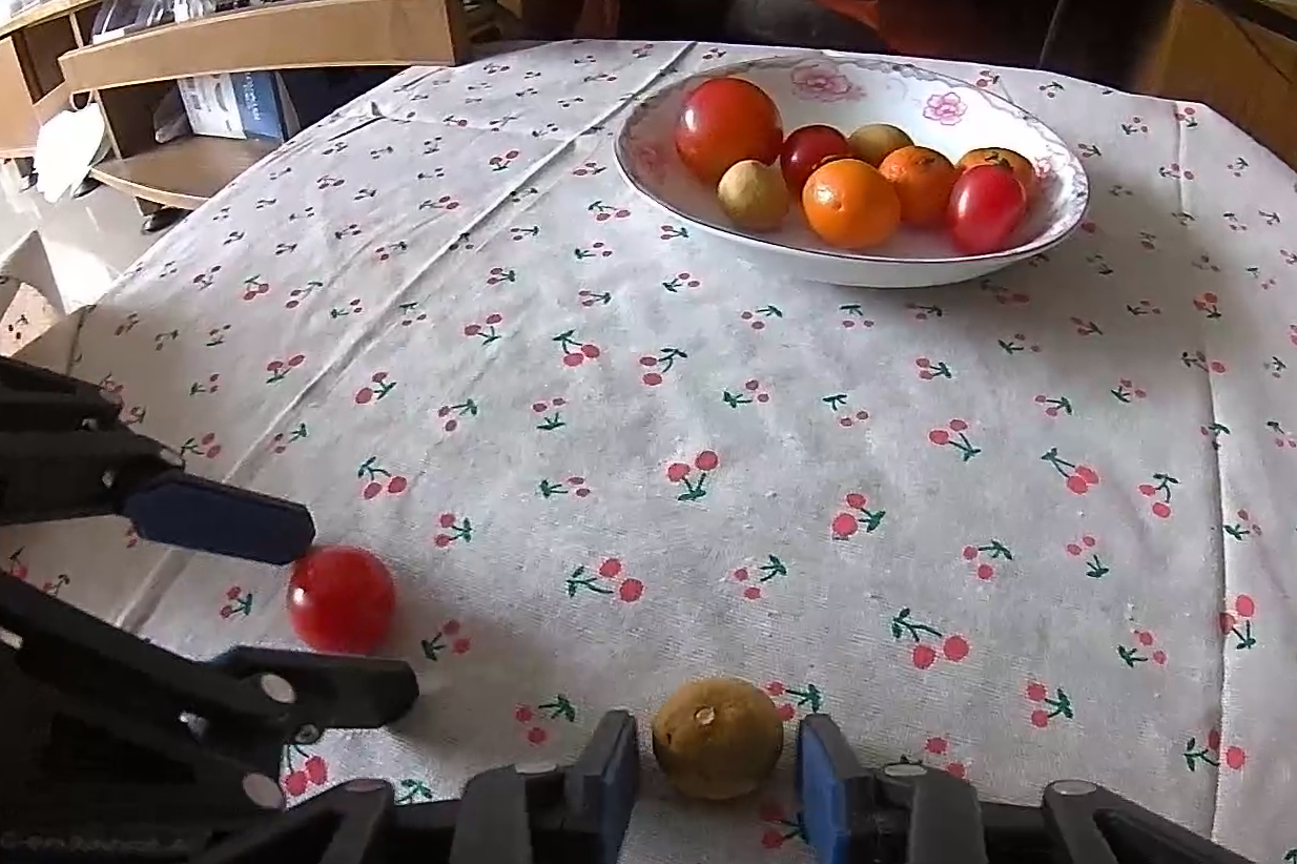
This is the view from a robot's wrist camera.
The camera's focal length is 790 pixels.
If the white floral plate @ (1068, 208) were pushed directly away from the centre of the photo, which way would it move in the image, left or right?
right
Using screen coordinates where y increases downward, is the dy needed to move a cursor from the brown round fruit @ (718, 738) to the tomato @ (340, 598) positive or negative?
negative
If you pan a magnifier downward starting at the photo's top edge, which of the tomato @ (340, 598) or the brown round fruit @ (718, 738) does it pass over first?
the tomato
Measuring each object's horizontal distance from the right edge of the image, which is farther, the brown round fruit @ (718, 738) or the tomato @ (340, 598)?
the tomato
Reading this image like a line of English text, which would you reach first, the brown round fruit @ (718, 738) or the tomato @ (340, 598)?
the tomato
